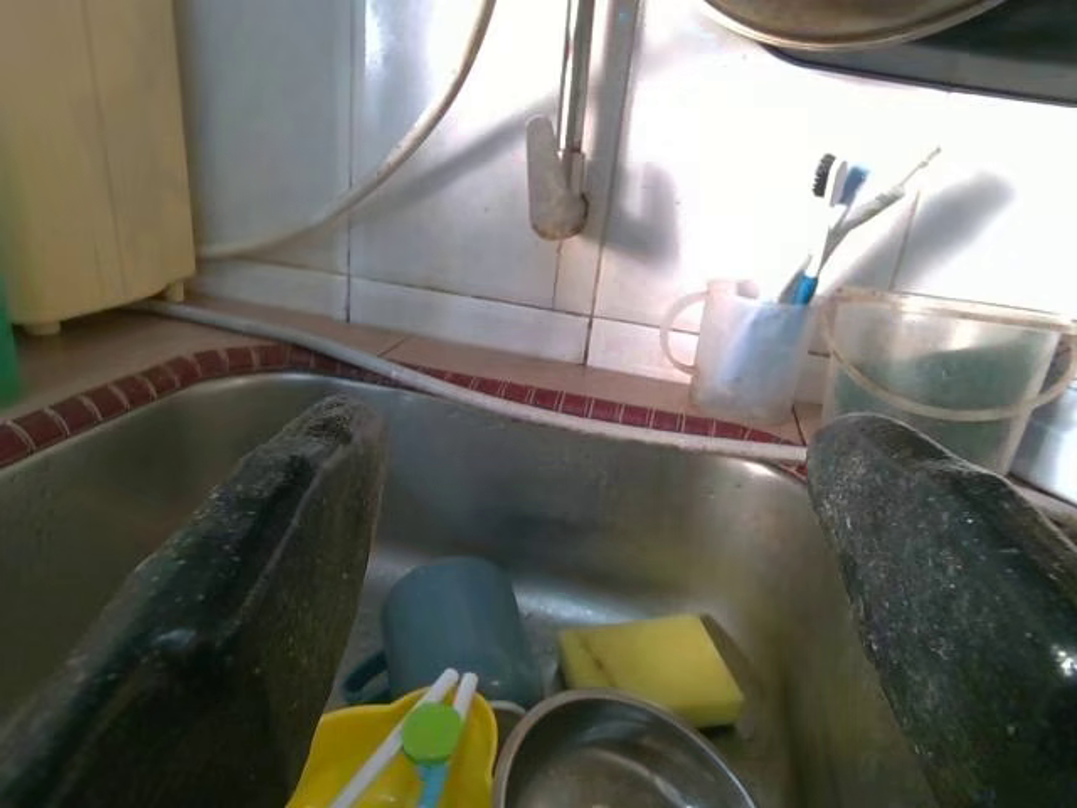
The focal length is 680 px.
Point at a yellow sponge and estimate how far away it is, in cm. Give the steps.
Position in the image: (648, 667)
Edge pixels: (572, 686), (725, 667)
Size in pixels = √((725 - 572)² + (686 - 667)²) = 154 px
Real size ≈ 9.2 cm
Depth = focal length · real size / size in pixels = 680 · 9.2 / 154 = 40.6 cm
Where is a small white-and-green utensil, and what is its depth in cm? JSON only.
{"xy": [431, 728], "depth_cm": 27.9}
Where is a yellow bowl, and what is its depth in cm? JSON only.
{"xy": [391, 770], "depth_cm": 26.5}
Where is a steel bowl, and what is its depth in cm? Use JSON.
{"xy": [613, 766], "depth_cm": 33.1}
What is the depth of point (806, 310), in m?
0.391
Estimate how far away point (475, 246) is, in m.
0.485
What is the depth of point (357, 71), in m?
0.462
